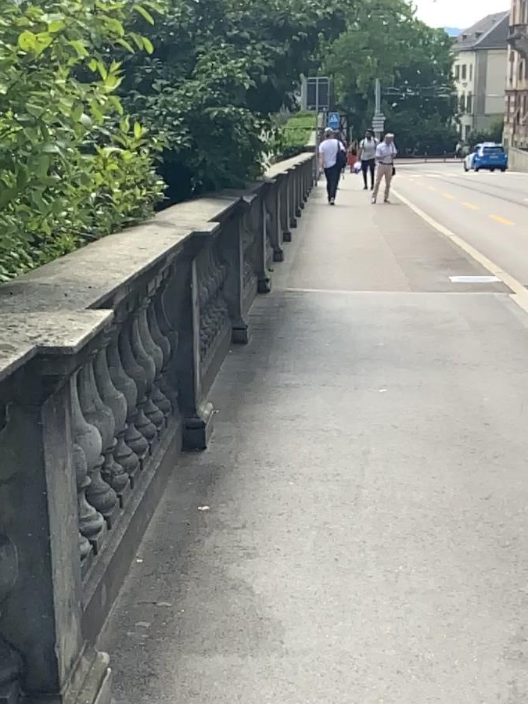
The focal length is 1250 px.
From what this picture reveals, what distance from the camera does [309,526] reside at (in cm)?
471

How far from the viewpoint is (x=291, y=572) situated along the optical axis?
4.25 metres

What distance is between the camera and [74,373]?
3147 mm

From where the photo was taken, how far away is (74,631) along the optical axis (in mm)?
3091

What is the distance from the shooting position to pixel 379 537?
4.57m

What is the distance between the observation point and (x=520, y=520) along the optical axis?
473 centimetres

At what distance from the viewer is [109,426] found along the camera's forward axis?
4083 mm
